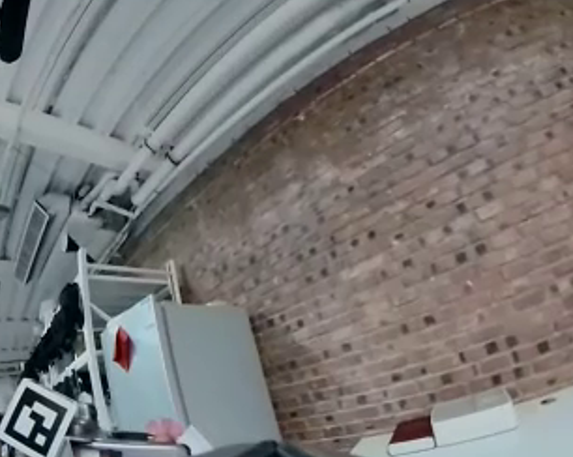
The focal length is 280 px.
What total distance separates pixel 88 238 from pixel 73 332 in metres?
1.150

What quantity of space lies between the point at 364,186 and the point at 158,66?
142.5 cm

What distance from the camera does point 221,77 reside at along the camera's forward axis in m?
1.398

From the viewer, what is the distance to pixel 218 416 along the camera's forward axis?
0.884 meters

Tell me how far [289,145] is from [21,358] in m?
5.616

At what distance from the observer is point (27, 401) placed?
16.7 cm

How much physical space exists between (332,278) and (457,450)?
829 millimetres

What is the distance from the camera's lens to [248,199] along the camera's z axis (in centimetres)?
164.4

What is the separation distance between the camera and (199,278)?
1.715 m

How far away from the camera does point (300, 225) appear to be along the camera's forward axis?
140.3 centimetres

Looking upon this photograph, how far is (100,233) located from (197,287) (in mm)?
1090

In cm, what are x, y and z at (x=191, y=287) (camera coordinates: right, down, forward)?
(-61.5, 36.5, 173.9)

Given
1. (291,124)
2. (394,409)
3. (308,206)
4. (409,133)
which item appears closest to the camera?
(394,409)

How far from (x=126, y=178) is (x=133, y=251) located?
823 mm

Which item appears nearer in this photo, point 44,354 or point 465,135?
point 465,135

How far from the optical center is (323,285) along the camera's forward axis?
4.104 feet

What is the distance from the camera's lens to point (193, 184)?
6.493 feet

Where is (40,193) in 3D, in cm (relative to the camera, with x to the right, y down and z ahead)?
(-200.1, -39.5, 193.3)

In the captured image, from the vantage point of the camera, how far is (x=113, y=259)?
233.2 centimetres

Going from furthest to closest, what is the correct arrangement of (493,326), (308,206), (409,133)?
(308,206) > (409,133) > (493,326)

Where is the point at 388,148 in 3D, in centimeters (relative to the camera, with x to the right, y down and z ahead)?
(45.3, -36.9, 125.9)

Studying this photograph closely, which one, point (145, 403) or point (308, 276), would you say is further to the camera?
point (308, 276)

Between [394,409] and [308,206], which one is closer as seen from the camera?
[394,409]
